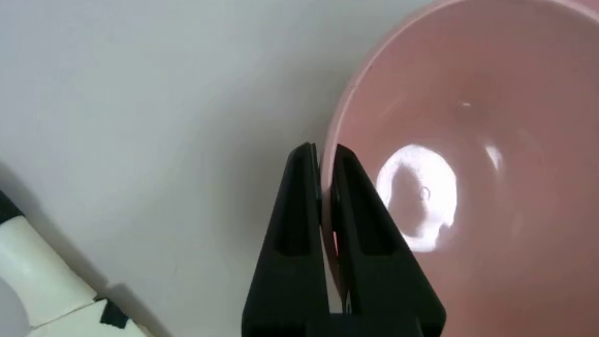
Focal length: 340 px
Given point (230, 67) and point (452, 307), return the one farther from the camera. Point (230, 67).
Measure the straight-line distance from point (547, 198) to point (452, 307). 69 millimetres.
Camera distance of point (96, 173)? 176 millimetres.
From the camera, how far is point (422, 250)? 161 millimetres.
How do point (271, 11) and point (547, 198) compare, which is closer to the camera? Point (547, 198).
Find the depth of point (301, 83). 196 millimetres.
